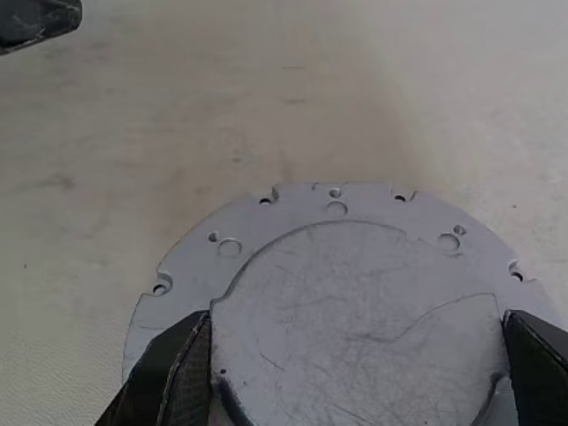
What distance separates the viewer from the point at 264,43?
21.2 centimetres

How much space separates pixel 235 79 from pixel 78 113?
0.054 meters

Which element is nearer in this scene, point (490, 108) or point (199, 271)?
point (199, 271)

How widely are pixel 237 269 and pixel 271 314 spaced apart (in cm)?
1.5

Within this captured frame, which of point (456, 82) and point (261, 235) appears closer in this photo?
point (261, 235)

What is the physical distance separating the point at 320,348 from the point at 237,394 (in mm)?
17

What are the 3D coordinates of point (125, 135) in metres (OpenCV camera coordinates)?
(-0.050, -0.024, 0.179)

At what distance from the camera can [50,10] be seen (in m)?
0.128

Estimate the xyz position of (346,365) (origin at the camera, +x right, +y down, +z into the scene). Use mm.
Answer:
(11, 27, 98)

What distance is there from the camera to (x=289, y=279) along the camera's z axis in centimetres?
10.9

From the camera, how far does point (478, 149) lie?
0.177 m

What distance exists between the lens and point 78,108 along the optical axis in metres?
0.186

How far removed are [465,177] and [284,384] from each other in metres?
0.100

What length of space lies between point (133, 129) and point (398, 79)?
3.64 inches

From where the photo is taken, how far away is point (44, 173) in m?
0.166

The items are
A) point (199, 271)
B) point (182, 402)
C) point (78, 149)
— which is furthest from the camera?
point (78, 149)

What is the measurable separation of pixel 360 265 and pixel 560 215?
8.2 cm

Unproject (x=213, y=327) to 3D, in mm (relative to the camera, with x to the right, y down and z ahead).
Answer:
(-13, 21, 103)

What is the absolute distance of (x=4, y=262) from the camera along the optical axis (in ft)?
0.470

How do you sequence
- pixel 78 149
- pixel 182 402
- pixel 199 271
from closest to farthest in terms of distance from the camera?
pixel 182 402 → pixel 199 271 → pixel 78 149

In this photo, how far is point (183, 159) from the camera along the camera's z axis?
6.80 inches

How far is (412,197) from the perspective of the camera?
0.126 metres
